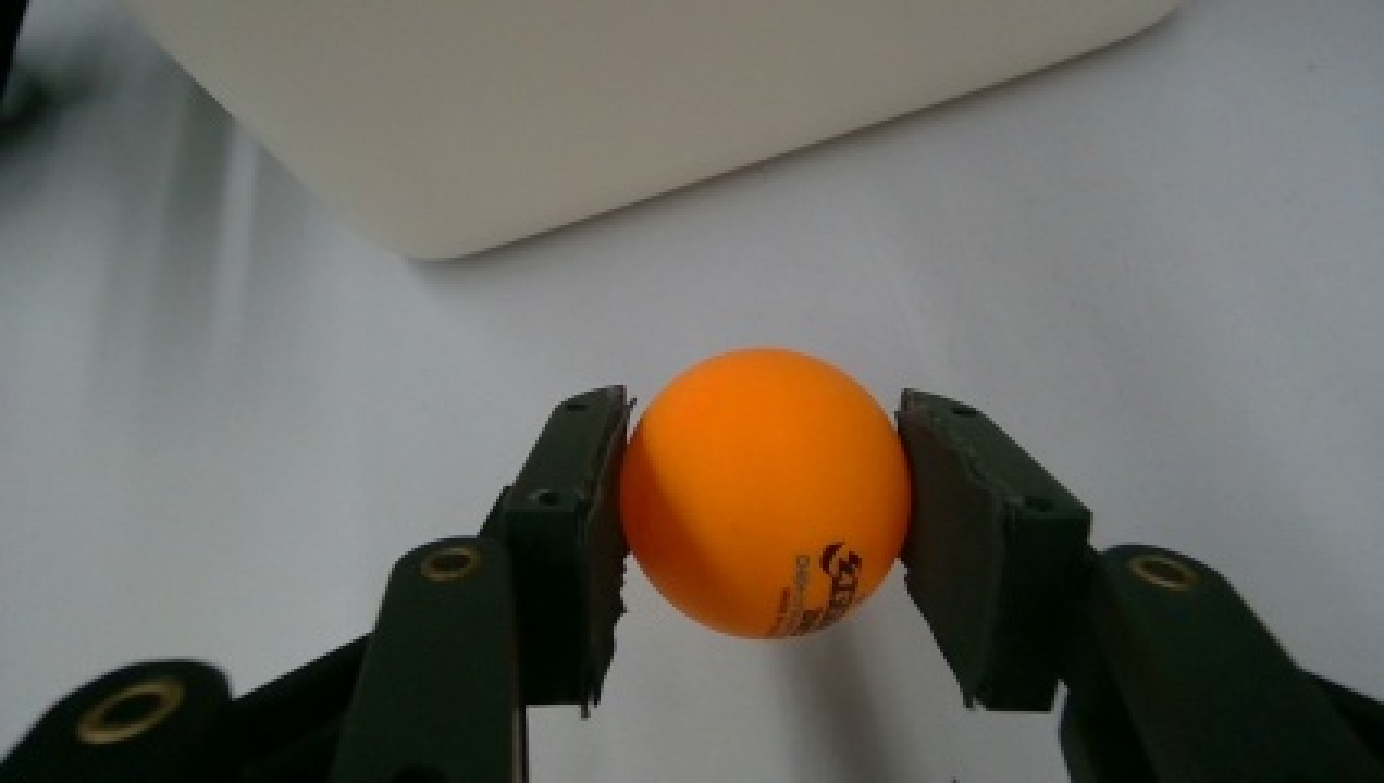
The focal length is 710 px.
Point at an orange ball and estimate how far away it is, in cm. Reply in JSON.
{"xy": [765, 464], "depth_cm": 7.2}
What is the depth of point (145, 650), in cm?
16.8
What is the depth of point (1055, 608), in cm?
6.9
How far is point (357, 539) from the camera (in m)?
0.17
